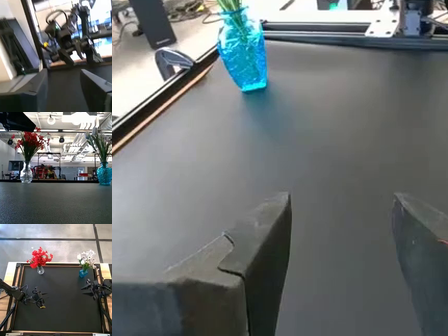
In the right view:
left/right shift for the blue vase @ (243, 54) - 119 mm left
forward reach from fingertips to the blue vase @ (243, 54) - 428 mm
